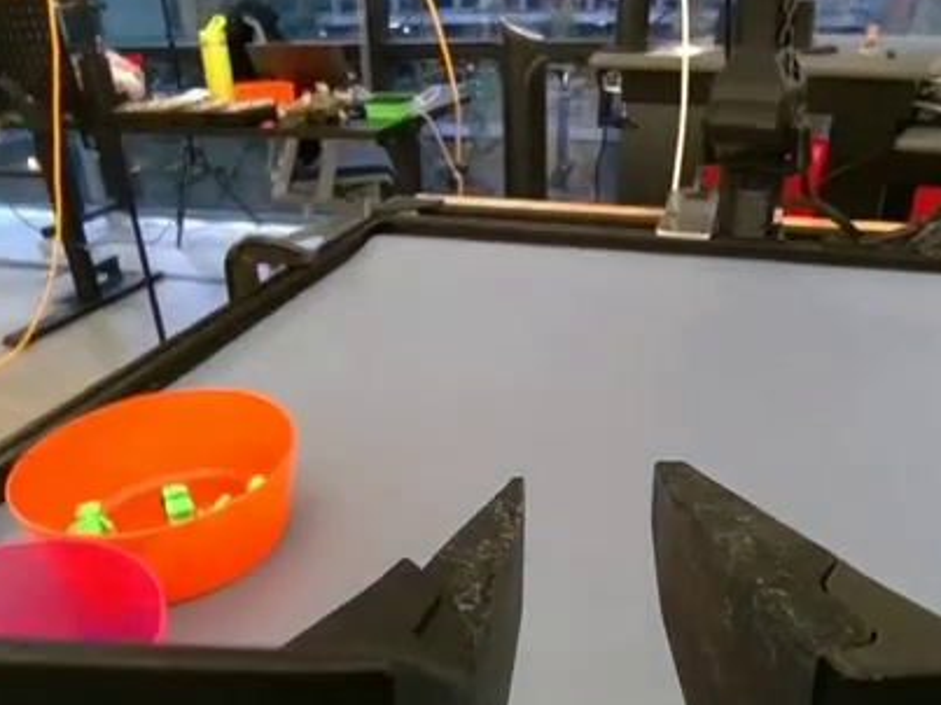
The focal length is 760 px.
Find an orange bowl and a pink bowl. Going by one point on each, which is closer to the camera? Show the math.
Orange bowl: at (201, 440), depth ≈ 38.2 cm
Pink bowl: at (61, 591), depth ≈ 28.0 cm
Depths: 28.0 < 38.2
Closer: pink bowl
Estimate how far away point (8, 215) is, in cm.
437.3
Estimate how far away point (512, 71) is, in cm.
245.3
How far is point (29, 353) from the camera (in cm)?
275.4
